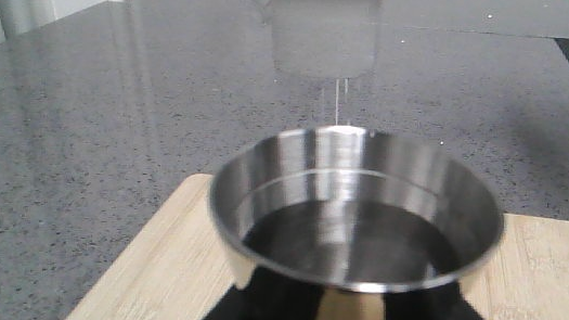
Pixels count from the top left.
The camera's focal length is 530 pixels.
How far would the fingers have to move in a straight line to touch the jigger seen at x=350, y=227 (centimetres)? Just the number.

1.9

